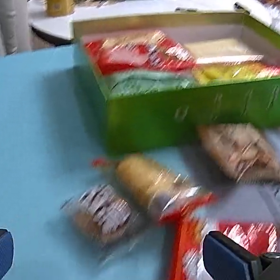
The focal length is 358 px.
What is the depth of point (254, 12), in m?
0.952
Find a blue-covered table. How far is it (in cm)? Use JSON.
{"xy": [20, 129], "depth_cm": 37.7}
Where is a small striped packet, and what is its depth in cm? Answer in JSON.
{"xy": [104, 214], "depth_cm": 25.7}
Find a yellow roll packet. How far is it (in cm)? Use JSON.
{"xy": [154, 188], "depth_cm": 26.6}
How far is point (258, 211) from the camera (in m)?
0.283
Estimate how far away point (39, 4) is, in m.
1.026
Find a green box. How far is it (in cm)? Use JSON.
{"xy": [206, 114], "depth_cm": 33.2}
